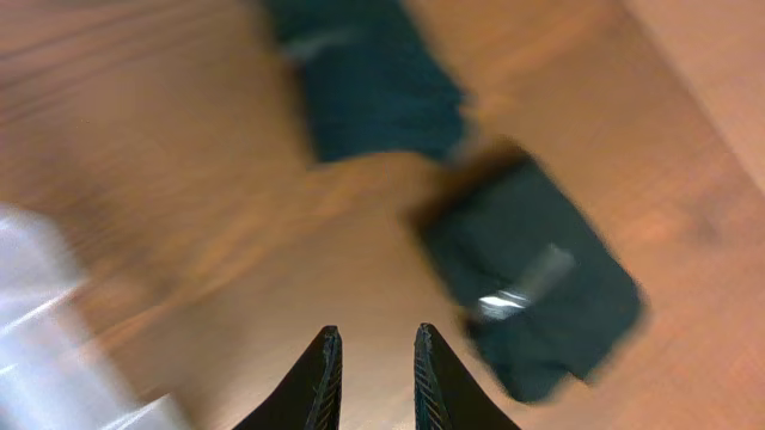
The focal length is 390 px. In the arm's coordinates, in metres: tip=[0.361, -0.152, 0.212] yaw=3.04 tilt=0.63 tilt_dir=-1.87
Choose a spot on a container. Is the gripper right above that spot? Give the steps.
Container: at (49, 323)
Going straight down, the gripper lands at: (341, 308)
Gap right in the image ≈ -0.211 m
Gap up in the image ≈ -0.010 m
Image right, in the arm's axes = (cos(yaw), sin(yaw)) = (cos(3.04), sin(3.04)) = (-0.995, 0.101)
Image up, in the arm's axes = (-sin(yaw), cos(yaw)) = (-0.101, -0.995)
Move = gap right × image right + gap up × image up = -0.211 × (-0.995, 0.101) + (-0.010) × (-0.101, -0.995) = (0.211, -0.011) m
New position = tip + move = (0.361, -0.152) + (0.211, -0.011) = (0.572, -0.163) m
Distance to move = √(0.211² + (-0.011)²) = 0.211 m
Lined up (within 0.02 m)? 0.211 ≥ 0.02, so no
